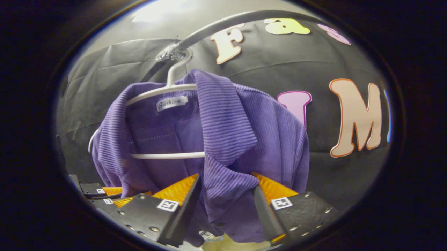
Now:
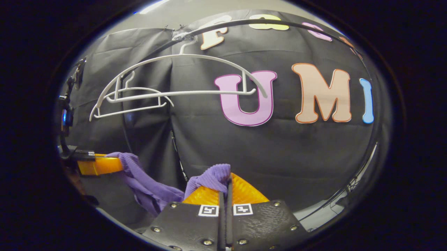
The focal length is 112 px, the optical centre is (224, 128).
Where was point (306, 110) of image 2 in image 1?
[343, 141]
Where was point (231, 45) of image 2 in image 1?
[251, 56]
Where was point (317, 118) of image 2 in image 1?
[353, 149]
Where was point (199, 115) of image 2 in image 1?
hidden
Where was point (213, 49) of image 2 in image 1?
[230, 63]
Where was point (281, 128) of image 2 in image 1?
[313, 161]
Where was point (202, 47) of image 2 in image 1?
[218, 61]
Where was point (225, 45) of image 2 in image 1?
[244, 58]
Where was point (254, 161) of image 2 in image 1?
hidden
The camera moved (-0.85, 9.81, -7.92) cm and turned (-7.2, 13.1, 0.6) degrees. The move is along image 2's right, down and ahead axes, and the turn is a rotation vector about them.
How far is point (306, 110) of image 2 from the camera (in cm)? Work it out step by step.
Same point in image 1: (343, 141)
Lens distortion: too large to triangulate
Estimated depth ≈ 36.3 cm
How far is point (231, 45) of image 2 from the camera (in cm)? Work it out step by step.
Same point in image 1: (251, 56)
Lens distortion: too large to triangulate
Estimated depth ≈ 42.8 cm
